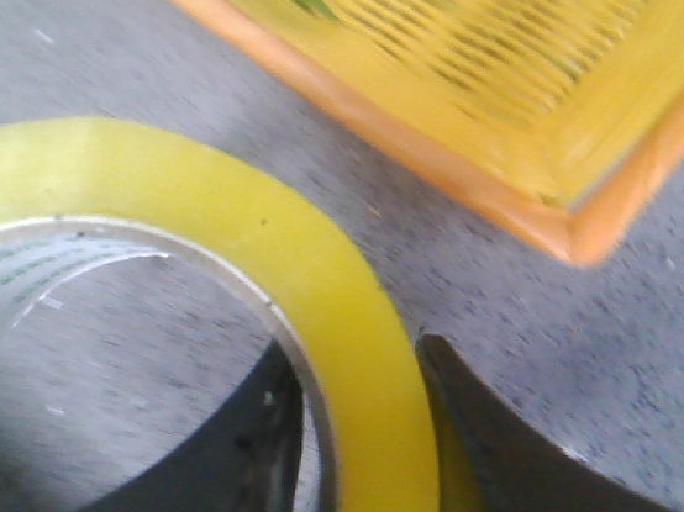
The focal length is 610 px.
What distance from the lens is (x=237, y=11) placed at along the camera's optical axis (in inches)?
7.46

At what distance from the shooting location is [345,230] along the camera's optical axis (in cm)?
24.2

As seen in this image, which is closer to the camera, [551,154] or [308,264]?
[308,264]

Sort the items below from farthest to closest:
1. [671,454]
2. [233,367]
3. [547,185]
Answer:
[233,367] > [671,454] > [547,185]

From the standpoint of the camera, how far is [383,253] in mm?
238

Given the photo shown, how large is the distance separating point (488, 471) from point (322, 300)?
3.5 cm

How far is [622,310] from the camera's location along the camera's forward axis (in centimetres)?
22.1

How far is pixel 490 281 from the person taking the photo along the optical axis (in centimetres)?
23.0

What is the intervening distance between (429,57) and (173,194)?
171 millimetres

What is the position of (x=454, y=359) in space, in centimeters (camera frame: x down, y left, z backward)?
(1.7, -1.9, -10.2)

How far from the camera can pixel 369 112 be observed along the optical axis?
180mm

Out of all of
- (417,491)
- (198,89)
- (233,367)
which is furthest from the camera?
(198,89)

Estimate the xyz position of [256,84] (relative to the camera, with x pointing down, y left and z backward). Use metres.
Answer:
(-0.073, 0.037, -0.259)

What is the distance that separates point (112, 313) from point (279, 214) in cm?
18.6

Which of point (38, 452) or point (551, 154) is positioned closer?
point (551, 154)

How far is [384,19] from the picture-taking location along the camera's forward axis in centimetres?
23.8

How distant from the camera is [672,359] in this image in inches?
8.50

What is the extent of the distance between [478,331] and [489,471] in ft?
0.534

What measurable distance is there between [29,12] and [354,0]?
0.161 metres

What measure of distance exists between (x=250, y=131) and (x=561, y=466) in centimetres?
21.2

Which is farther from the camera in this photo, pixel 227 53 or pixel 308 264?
pixel 227 53

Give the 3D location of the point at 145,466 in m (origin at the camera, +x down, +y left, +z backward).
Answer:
(0.083, 0.077, -0.245)

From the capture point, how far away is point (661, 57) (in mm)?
215
